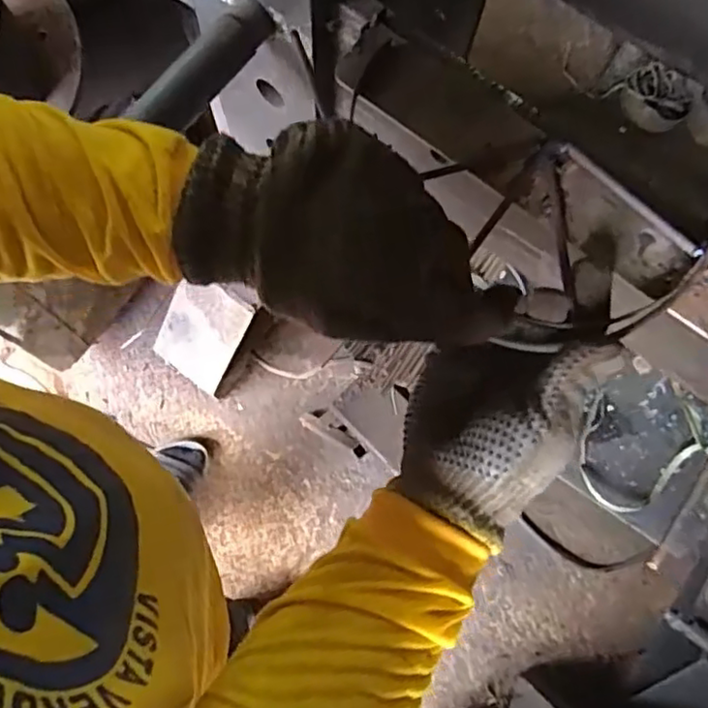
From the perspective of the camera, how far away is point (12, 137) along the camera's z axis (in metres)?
0.296

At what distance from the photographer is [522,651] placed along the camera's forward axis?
1234mm

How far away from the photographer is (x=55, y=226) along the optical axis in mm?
300

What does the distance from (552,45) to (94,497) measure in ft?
5.049

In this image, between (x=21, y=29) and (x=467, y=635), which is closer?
(x=21, y=29)

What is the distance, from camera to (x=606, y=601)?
1.245 m

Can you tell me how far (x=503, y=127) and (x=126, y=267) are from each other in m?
0.240

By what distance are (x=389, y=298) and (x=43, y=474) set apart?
18.3cm

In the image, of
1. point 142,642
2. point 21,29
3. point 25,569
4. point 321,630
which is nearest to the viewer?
point 25,569

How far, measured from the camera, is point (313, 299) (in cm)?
31.1

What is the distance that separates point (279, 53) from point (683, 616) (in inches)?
33.74

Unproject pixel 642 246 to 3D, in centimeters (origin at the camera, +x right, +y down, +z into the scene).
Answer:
(16.8, -6.3, 38.0)

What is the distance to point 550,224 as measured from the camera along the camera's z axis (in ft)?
1.258

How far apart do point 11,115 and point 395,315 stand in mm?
209

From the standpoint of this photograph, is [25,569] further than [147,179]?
No

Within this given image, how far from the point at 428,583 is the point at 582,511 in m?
1.040

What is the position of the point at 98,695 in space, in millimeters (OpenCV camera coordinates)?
(-96, 128, 237)

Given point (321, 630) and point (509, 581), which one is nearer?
point (321, 630)

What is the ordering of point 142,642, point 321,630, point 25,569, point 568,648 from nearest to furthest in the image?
1. point 25,569
2. point 142,642
3. point 321,630
4. point 568,648

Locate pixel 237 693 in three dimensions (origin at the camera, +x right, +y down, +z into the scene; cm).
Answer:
(-5.7, 16.5, 31.1)

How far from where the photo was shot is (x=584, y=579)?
1.245 metres

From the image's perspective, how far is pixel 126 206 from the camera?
0.980 ft

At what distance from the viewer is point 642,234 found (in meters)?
0.382
